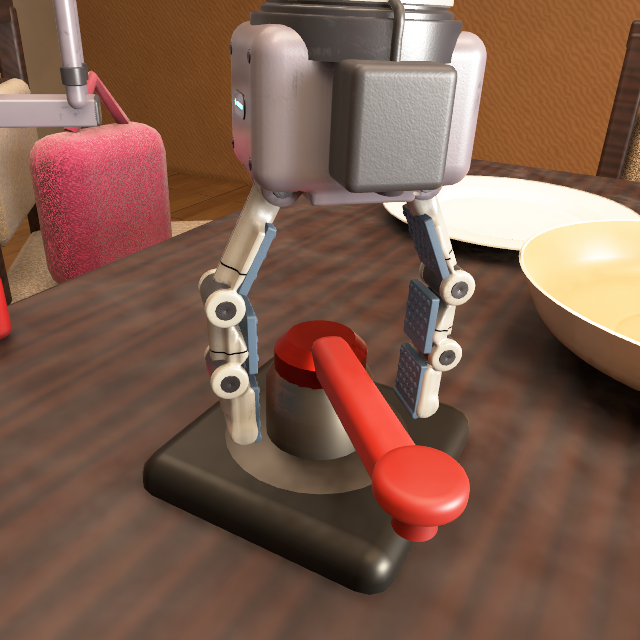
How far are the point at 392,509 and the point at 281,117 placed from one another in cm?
12.2

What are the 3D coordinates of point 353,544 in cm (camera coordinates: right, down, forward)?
(1.3, 9.0, 24.4)

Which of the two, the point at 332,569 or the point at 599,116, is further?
the point at 599,116

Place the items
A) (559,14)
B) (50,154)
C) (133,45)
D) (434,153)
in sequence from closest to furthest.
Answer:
(434,153), (50,154), (559,14), (133,45)

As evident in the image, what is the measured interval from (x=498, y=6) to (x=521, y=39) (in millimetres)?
176

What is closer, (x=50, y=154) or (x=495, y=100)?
(x=50, y=154)

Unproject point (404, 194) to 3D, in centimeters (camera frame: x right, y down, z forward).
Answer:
(2.9, -4.4, 21.3)

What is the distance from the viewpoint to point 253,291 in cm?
49.6

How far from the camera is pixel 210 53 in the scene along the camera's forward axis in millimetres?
3472

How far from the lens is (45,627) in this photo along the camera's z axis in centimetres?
22.5

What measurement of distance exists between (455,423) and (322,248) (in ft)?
1.00

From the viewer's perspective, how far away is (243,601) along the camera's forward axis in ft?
0.78

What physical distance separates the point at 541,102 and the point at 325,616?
292.5cm

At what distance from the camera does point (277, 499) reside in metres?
0.26

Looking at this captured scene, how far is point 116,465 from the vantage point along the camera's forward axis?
30.4cm

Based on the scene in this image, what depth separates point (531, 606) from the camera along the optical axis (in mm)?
240

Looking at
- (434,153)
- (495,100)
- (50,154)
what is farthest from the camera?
(495,100)

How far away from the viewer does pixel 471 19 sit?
2759mm

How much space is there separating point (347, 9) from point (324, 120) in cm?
3.1

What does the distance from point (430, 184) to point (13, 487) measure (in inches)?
9.40

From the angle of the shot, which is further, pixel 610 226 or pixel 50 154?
pixel 50 154

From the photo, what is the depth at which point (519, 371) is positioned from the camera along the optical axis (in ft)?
1.31

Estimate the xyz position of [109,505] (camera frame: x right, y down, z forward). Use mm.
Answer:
(-97, 85, 280)
